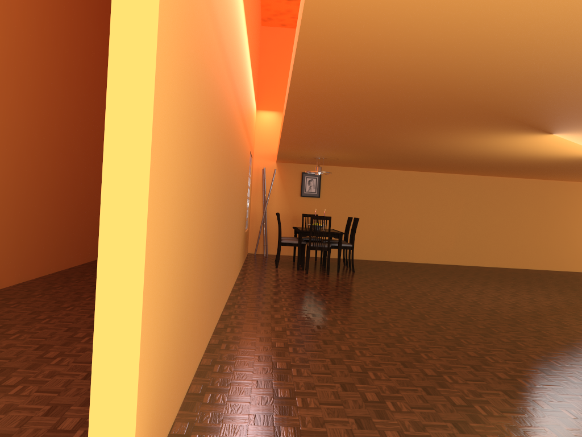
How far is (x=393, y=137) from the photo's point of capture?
5.51 m

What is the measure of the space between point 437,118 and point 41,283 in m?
4.03

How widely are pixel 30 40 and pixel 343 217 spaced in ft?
19.7

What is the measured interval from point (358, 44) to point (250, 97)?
4.30m

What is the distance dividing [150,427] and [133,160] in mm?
829

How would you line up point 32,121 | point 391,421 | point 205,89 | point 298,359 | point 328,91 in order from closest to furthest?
point 391,421
point 205,89
point 298,359
point 328,91
point 32,121

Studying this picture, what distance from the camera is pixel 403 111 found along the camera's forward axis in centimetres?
409

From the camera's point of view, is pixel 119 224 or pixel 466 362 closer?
pixel 119 224

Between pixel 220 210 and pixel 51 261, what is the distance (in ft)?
9.94

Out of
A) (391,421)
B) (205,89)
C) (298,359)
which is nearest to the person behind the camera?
(391,421)

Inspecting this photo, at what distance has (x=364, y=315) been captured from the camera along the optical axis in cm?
432

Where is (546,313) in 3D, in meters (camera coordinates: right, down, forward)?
(2.50, 0.93, 4.94)

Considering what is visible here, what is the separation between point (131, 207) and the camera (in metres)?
1.36

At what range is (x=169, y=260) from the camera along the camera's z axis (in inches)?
67.6

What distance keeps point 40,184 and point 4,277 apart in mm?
1061

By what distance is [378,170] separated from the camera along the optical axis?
31.0 feet

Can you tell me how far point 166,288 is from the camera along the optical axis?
169 cm

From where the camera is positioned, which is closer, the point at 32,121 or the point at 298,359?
the point at 298,359

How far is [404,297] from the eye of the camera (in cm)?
541

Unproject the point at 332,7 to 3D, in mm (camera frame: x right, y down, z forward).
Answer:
(173, -871, 2085)

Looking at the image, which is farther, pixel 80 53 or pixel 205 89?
pixel 80 53

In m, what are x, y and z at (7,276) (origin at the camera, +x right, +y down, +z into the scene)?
(-2.59, 0.53, 4.61)

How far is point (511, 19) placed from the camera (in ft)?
6.86
